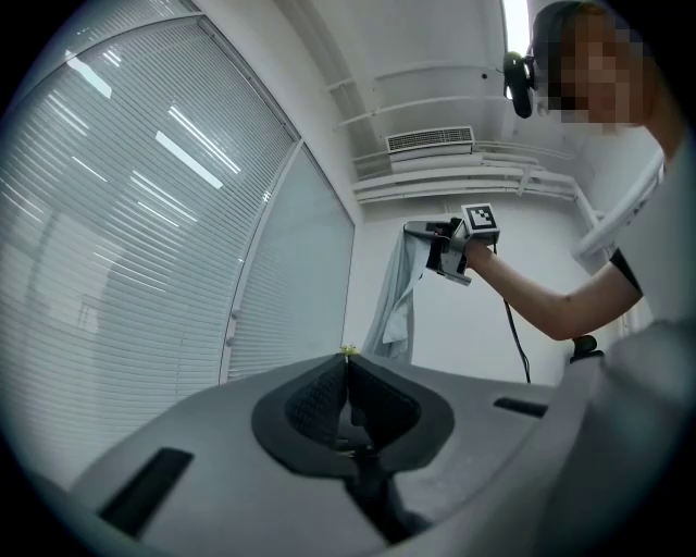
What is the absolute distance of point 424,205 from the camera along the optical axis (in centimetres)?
202.9

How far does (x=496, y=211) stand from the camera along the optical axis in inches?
64.43

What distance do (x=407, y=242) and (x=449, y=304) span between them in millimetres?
1488

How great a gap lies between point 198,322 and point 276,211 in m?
0.65

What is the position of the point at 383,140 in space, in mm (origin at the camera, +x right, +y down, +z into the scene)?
(445, -1743, 1734)

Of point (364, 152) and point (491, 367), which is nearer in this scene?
point (491, 367)

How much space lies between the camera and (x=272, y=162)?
756 mm

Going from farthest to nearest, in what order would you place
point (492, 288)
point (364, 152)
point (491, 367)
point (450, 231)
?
point (364, 152) > point (492, 288) > point (491, 367) > point (450, 231)

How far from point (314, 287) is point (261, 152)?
88.3 centimetres

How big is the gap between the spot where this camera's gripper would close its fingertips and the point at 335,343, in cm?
138.1

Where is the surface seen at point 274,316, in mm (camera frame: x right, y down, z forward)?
(-378, 203, 785)

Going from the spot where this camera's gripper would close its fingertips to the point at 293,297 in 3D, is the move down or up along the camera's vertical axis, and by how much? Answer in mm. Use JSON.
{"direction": "down", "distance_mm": 70}

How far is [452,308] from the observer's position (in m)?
1.48

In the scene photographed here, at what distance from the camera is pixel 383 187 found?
1842 mm

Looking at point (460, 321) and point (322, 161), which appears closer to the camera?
point (322, 161)

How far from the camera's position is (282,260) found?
0.85 metres

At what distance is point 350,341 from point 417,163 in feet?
6.57

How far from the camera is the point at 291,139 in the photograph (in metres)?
0.89

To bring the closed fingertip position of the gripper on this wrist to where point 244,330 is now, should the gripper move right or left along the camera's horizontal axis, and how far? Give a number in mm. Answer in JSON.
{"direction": "left", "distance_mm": 456}

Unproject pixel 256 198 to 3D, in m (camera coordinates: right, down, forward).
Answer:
(-0.444, -0.374, 0.685)

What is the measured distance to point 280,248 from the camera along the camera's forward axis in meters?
0.84

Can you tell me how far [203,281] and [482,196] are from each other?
115.61 inches

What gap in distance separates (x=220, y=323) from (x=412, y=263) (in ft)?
2.28

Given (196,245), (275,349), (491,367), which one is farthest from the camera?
(491,367)

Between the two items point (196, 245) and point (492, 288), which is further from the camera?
point (492, 288)

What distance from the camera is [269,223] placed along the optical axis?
0.77 m

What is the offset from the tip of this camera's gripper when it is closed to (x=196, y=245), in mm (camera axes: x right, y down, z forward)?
(-544, -163, 340)
